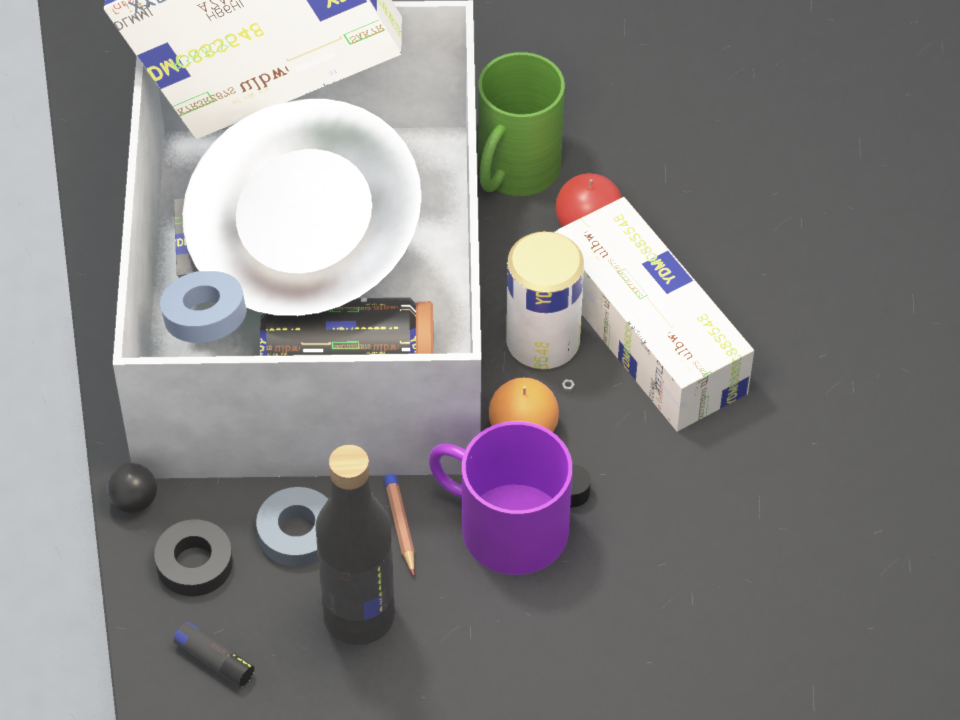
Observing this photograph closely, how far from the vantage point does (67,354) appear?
326.2 centimetres

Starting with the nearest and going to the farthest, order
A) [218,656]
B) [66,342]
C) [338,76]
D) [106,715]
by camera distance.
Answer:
1. [218,656]
2. [338,76]
3. [106,715]
4. [66,342]

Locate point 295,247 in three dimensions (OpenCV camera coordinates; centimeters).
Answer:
(-16.0, -9.7, 230.7)

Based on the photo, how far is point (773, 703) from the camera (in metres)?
2.183

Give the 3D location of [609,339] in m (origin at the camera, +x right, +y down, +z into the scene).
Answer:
(0.116, -0.018, 2.382)

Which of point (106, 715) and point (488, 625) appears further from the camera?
point (106, 715)

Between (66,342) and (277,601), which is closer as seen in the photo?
(277,601)

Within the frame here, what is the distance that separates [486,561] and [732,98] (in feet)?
1.898

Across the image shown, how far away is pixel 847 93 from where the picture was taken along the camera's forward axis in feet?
8.437

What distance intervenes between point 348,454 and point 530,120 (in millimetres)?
486

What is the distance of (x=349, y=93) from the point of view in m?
2.499

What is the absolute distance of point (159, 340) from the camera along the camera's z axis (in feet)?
7.851

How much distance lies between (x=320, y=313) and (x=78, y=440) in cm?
96.1

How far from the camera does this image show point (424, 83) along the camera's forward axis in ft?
8.169

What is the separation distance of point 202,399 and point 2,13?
152.3 centimetres

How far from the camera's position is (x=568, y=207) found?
7.966 ft

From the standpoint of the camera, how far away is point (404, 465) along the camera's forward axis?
230.1 cm
